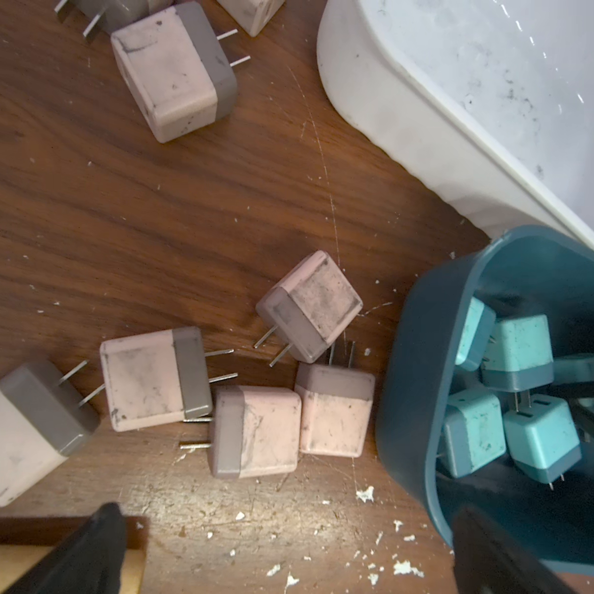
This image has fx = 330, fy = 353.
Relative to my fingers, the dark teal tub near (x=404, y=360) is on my right.
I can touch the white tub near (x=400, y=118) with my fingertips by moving 61 mm right, 95 mm up and 135 mm forward.
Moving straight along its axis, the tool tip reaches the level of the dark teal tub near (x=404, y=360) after 94 mm.
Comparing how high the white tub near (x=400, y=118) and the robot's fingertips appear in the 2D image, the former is higher.
